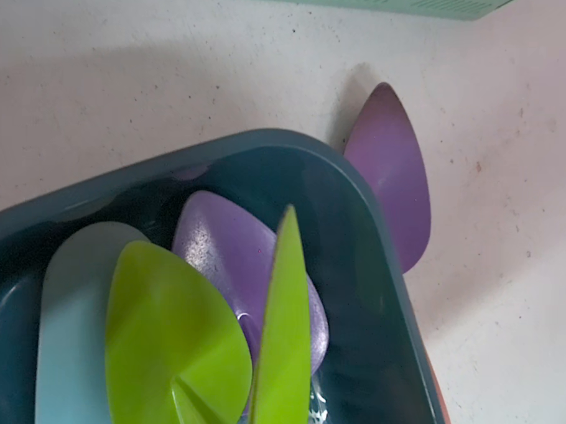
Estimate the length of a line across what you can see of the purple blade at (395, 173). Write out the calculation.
Physical size ≈ 8.6 cm
Edge pixels: (362, 108), (428, 238)
Size in pixels = √((428 - 362)² + (238 - 108)²) = 146 px
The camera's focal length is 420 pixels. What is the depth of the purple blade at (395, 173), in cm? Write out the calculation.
Depth = focal length · physical size / size in pixels = 420 · 8.6 / 146 = 24.7 cm
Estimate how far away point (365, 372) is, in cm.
20.0
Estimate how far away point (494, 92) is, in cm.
29.1
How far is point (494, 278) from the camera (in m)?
0.286
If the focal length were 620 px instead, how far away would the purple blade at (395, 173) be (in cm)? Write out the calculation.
Depth = focal length · physical size / size in pixels = 620 · 8.6 / 146 = 36.5 cm
